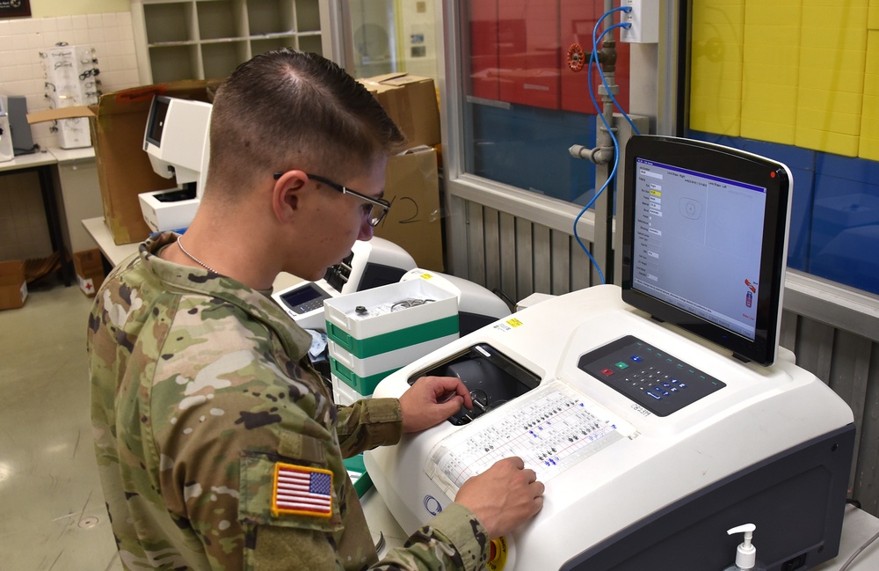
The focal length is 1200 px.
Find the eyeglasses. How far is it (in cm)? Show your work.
Position in the image: (370, 205)
Edge pixels: (275, 172), (387, 213)
Apparent size = sqrt((387 - 275)^2 + (213 - 172)^2) = 119 px
Actual size ≈ 15.0 cm
Distance = focal length * actual size / apparent size = 1200 * 15.0 / 119 = 151.3 cm
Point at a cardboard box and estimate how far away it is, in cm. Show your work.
Position in the image: (126, 150)
Edge pixels: (113, 240), (136, 87)
Apparent size = sqrt((136 - 113)^2 + (240 - 87)^2) = 155 px
Actual size ≈ 48.4 cm
Distance = focal length * actual size / apparent size = 1200 * 48.4 / 155 = 374.7 cm
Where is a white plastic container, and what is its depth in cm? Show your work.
Position in the image: (390, 322)
Edge pixels: (327, 327), (457, 308)
Apparent size = sqrt((457 - 327)^2 + (327 - 308)^2) = 131 px
Actual size ≈ 23.8 cm
Distance = focal length * actual size / apparent size = 1200 * 23.8 / 131 = 218.0 cm
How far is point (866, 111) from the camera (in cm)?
185.2
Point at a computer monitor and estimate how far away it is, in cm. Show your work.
Position in the image: (707, 241)
Edge pixels: (666, 137), (758, 362)
Apparent size = sqrt((758 - 666)^2 + (362 - 137)^2) = 243 px
Actual size ≈ 33.6 cm
Distance = focal length * actual size / apparent size = 1200 * 33.6 / 243 = 165.9 cm
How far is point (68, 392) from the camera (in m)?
3.983
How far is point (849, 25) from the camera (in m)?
1.853
